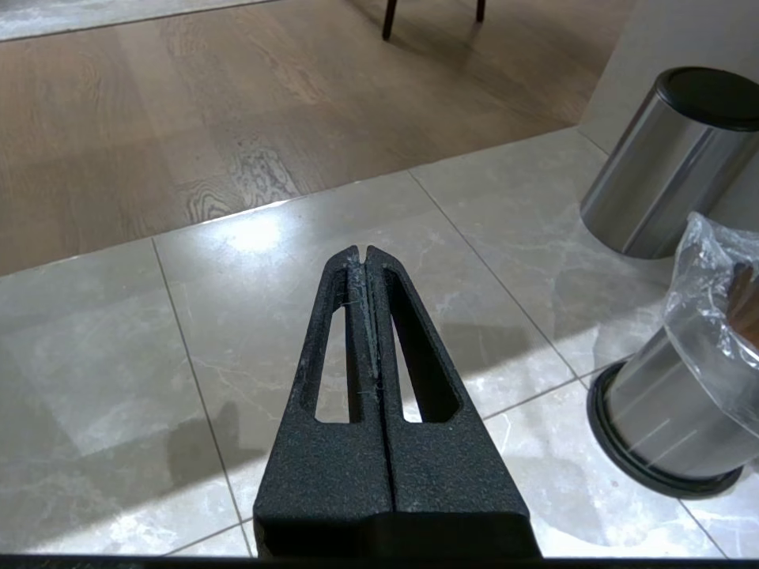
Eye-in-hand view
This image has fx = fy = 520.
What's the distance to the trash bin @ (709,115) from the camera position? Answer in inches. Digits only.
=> 34.0
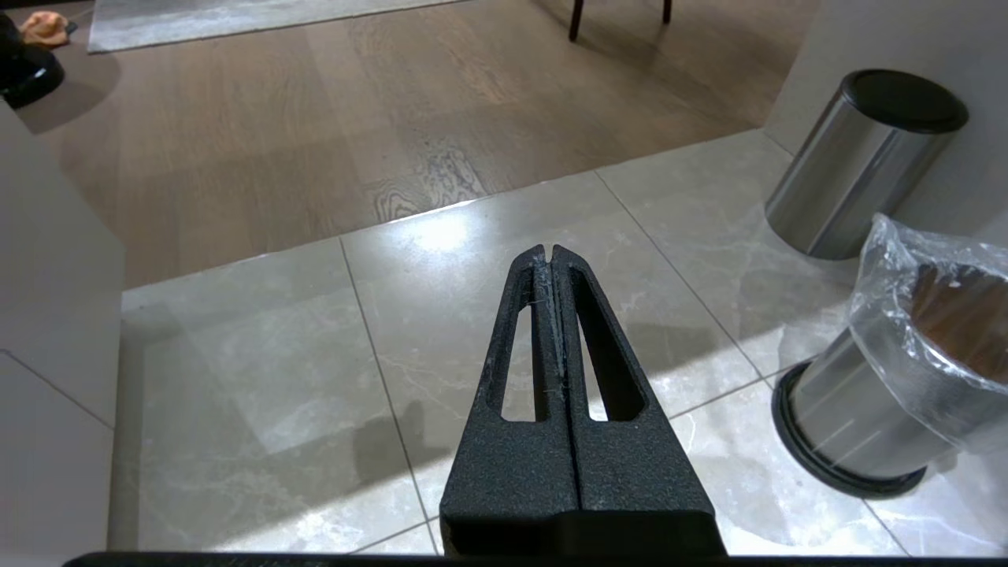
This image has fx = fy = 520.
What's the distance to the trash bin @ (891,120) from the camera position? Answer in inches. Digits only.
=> 33.9
